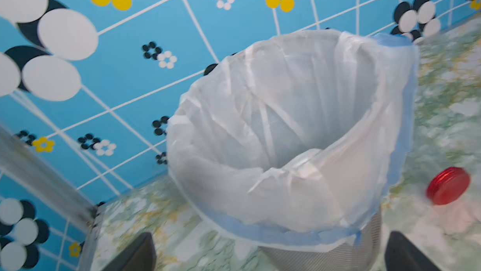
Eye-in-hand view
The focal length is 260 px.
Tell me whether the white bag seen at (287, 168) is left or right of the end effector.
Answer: right
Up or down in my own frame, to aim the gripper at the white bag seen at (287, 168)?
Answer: down
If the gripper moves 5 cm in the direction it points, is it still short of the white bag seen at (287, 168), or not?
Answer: yep
